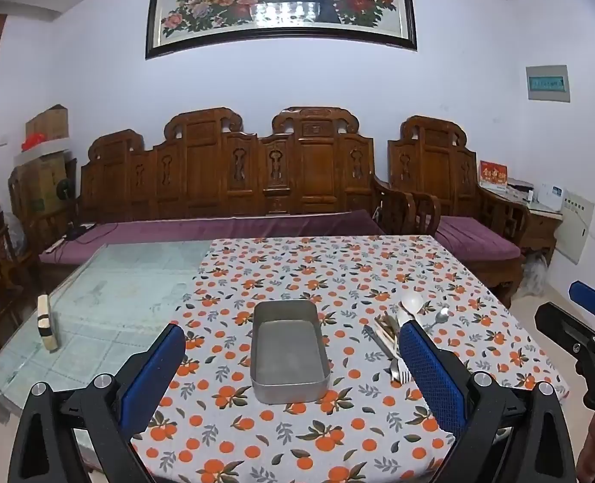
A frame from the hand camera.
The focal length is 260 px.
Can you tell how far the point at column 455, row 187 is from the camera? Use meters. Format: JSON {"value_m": 1.54}
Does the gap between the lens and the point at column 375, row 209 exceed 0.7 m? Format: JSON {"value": true}
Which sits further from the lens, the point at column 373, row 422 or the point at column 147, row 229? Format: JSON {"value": "point at column 147, row 229"}
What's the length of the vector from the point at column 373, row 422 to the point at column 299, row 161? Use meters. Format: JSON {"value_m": 1.43}
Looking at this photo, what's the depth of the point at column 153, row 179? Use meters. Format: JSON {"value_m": 1.52}
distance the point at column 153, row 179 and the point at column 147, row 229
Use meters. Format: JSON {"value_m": 0.37}
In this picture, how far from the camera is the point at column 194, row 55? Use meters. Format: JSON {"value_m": 1.30}
